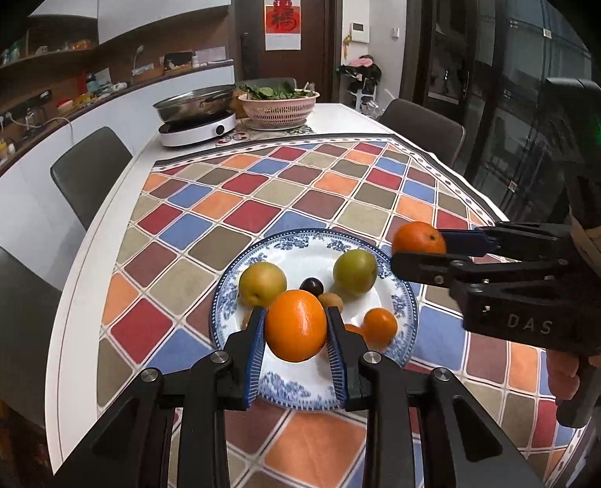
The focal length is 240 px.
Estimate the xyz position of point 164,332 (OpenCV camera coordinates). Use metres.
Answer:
(-0.150, 0.096, 0.218)

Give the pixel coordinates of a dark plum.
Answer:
(312, 287)

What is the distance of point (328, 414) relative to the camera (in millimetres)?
168

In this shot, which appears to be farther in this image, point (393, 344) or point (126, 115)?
point (126, 115)

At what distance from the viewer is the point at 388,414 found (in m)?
0.05

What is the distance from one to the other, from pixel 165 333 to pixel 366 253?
9.27 inches

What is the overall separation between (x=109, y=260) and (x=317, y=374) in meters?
0.35

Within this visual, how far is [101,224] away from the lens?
0.35 meters

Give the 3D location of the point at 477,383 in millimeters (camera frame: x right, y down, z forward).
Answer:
(193, 147, 170)

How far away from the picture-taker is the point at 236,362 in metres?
0.07

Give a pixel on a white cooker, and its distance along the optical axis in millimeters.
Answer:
(198, 130), 553 millimeters

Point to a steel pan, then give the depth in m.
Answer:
(196,103), 0.510 m

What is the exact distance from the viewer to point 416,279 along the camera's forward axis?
0.411ft

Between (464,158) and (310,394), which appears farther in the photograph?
(464,158)

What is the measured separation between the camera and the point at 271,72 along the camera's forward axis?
5.889 feet

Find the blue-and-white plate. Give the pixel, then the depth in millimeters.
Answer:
(408, 304), 233 millimeters

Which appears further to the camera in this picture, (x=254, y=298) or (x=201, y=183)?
(x=201, y=183)

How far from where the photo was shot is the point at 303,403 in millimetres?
165

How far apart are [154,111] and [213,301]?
1830 millimetres

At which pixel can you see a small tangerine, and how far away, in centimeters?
(380,325), 20.3 centimeters

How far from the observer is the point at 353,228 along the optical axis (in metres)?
0.34

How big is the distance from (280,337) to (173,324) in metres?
0.19

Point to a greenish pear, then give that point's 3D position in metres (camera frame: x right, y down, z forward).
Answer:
[354,271], at (0.054, 0.027, 0.232)
